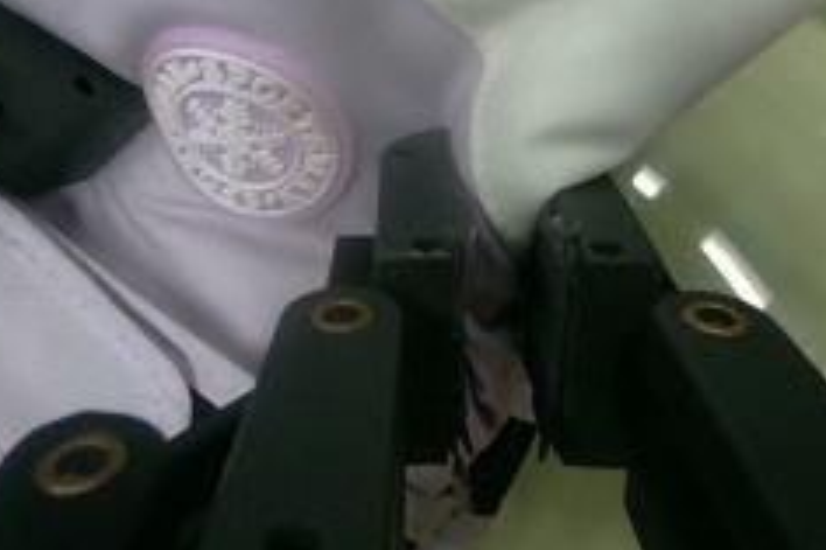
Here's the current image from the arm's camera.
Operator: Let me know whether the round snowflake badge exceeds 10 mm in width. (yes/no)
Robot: Yes.
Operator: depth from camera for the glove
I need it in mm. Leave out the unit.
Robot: 86
